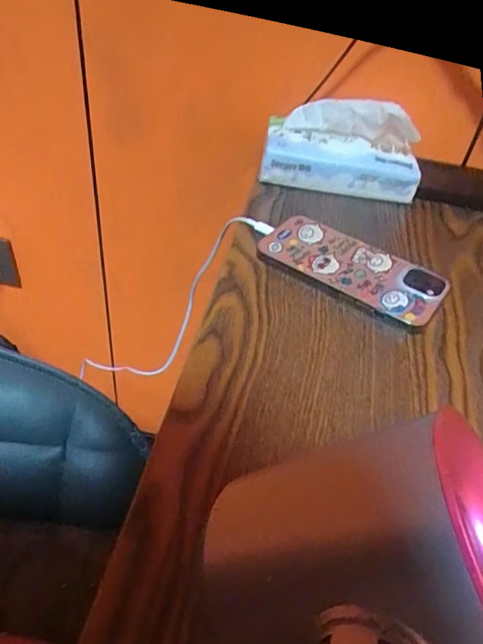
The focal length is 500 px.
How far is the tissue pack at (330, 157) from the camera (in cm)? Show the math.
Endpoints: (264, 149), (420, 171)
Actual span ≈ 14.4 cm
Apparent span = √((420 - 264)² + (171 - 149)²) = 158 px
Distance from the camera = focal length · actual span / apparent span = 500 · 14.4 / 158 = 45.6 cm
